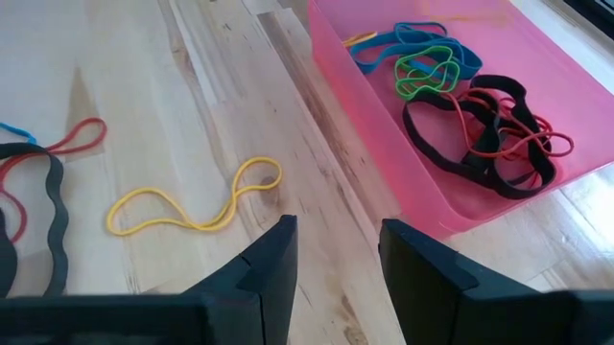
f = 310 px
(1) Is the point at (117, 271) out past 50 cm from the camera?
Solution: No.
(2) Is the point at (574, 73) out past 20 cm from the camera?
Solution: Yes.
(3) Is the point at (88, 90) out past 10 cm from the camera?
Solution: Yes.
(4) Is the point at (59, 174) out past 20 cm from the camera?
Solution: Yes.
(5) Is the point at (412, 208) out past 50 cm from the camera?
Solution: No.
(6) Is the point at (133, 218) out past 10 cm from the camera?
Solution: Yes.
